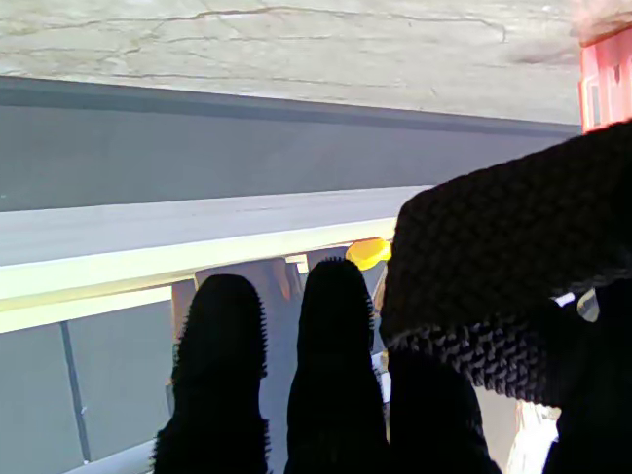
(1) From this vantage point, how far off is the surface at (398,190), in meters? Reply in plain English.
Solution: About 0.559 m from the camera.
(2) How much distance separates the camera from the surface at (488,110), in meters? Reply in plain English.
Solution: Looks like 0.625 m.
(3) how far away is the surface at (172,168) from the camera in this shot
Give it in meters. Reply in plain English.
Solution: It's 0.426 m away.
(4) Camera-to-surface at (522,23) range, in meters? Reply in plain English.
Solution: About 0.316 m from the camera.
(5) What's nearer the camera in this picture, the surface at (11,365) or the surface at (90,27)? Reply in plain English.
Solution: The surface at (90,27), by the look of it.
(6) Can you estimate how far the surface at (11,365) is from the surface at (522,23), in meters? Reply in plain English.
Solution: Close to 0.364 m.
